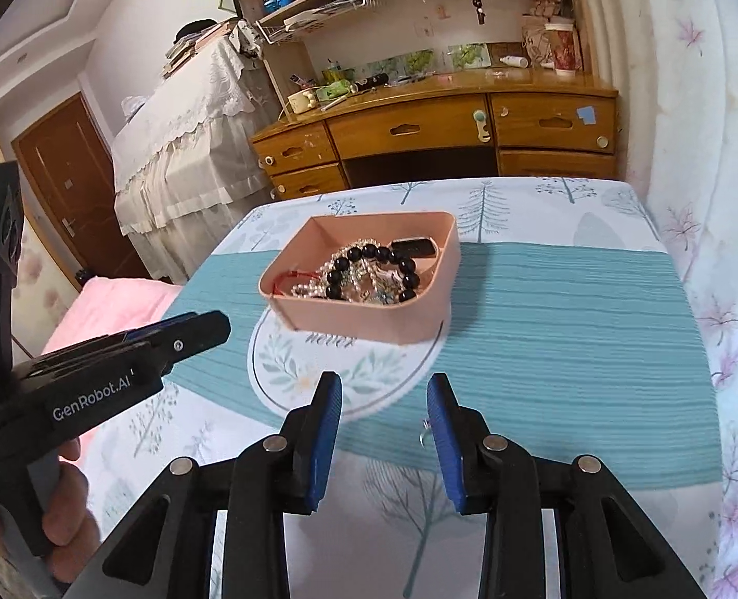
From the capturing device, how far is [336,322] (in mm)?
281

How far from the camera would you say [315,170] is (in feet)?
3.409

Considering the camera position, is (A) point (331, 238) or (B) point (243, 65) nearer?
(A) point (331, 238)

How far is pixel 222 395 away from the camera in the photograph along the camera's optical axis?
0.954 ft

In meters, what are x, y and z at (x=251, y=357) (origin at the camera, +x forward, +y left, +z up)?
(0.315, 0.123, -0.060)

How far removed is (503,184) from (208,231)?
4.588 ft

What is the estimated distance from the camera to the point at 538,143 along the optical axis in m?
0.680

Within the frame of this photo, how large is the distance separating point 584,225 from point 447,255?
0.594ft

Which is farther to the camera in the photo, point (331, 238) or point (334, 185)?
point (334, 185)

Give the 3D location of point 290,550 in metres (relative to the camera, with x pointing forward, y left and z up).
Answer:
(0.169, 0.057, -0.175)

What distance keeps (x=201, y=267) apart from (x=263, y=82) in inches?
40.53

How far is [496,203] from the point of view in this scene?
0.370m

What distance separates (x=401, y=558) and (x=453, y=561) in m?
0.032

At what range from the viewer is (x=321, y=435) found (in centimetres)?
8.6

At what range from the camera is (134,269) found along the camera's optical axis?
2389 millimetres

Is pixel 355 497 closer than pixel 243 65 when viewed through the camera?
Yes

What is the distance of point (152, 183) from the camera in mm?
1301
